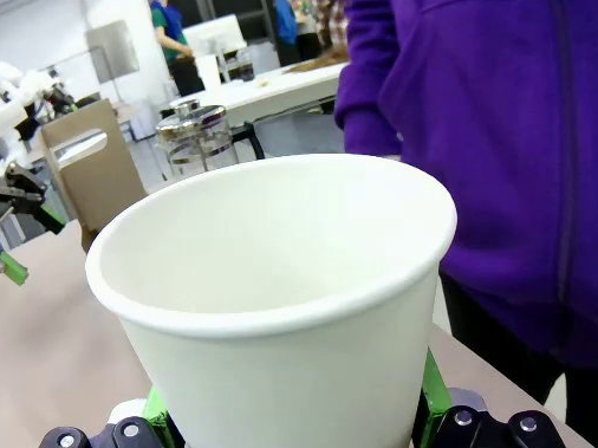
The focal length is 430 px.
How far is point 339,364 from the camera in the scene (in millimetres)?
73

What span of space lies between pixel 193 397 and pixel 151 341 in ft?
0.050

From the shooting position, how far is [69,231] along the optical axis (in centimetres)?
73.8

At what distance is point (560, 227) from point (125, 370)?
378 mm

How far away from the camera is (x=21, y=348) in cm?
43.1

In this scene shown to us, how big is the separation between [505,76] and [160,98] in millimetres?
6001

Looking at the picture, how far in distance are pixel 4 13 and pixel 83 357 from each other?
238.00 inches

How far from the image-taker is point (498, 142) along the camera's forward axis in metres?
0.258

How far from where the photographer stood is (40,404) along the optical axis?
0.339m

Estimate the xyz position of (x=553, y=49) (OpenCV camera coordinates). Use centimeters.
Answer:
(14.5, -10.0, 20.1)

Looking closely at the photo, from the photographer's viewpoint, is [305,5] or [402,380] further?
[305,5]

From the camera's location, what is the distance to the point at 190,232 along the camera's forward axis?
0.129 metres

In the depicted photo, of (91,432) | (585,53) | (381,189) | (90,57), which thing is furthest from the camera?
(90,57)

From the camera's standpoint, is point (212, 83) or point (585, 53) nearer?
point (585, 53)

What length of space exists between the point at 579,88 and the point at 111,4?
617.9 cm

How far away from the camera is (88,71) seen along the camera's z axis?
16.690 feet

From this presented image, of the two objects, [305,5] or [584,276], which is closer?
[584,276]

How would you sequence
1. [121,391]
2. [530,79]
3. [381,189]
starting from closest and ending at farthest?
[381,189] → [530,79] → [121,391]

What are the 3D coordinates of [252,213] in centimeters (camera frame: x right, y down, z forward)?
(-1.5, -0.3, 13.9)

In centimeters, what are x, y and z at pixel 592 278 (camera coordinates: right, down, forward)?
(18.6, 3.1, 22.6)

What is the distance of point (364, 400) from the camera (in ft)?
0.265

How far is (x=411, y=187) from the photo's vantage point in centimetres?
11.0

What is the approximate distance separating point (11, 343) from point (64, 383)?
15.1 cm
